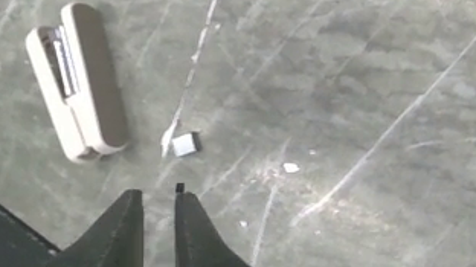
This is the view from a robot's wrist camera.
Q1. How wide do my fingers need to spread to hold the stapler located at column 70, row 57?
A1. Roughly 53 millimeters.

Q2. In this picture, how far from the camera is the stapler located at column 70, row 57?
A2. Roughly 401 millimeters.

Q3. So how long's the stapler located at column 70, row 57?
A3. Roughly 95 millimeters.

